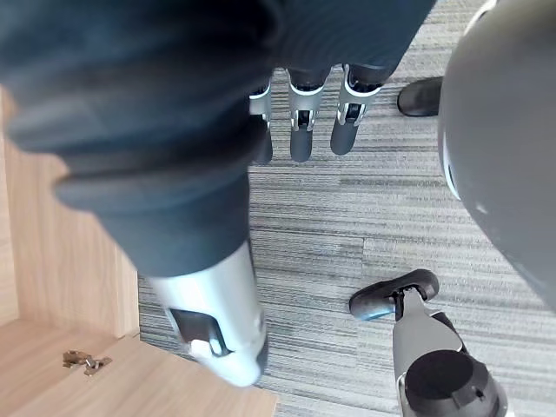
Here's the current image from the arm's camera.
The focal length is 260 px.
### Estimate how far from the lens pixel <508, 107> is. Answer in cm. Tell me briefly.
Along the camera's viewing axis, pixel <508, 107> is 11 centimetres out.

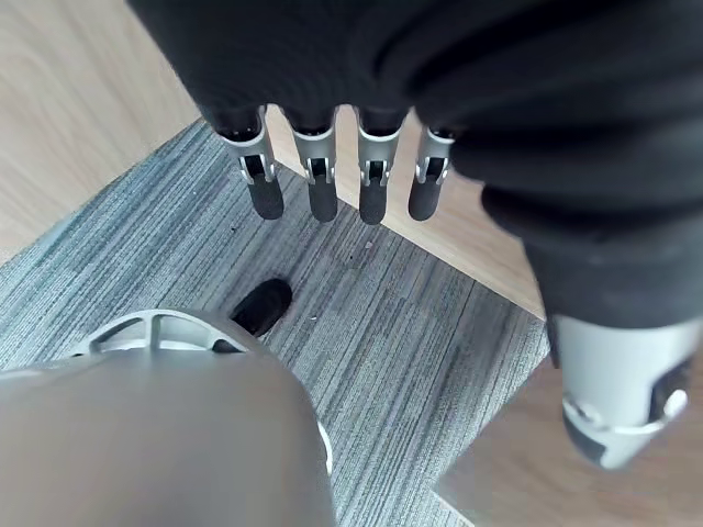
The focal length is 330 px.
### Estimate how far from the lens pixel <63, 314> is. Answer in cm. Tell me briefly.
Along the camera's viewing axis, pixel <63, 314> is 52 centimetres out.

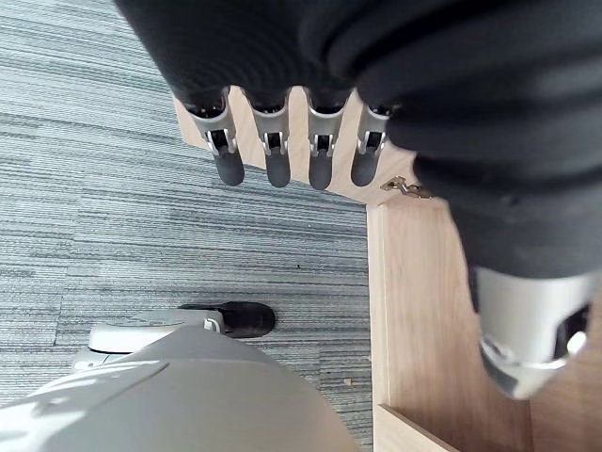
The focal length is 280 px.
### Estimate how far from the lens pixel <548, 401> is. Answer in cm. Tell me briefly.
Along the camera's viewing axis, pixel <548, 401> is 59 centimetres out.

